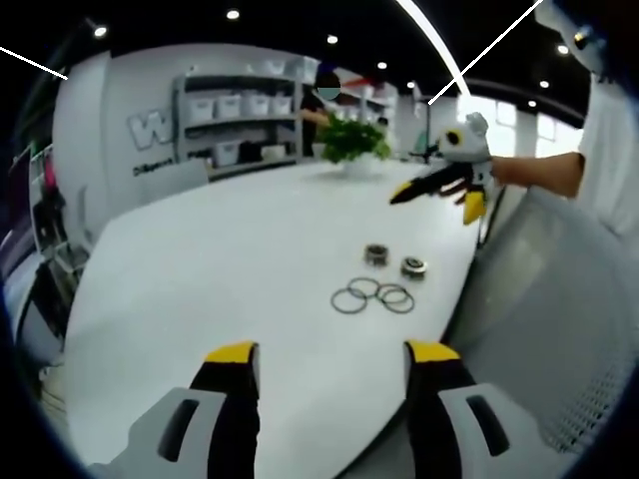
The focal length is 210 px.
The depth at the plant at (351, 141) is 84.6 cm.
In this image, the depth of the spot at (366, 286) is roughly 28.9 cm.
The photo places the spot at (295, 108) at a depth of 225.0 cm.
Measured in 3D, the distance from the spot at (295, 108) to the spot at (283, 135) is 61.1 cm.
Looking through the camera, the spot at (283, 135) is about 280.2 cm away.
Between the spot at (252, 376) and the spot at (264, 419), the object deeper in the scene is the spot at (264, 419).
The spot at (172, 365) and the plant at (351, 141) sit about 94.8 cm from each other.
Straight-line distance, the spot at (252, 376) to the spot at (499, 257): 36.8 cm.
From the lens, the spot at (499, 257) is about 26.1 cm away.
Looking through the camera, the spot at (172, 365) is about 15.9 cm away.
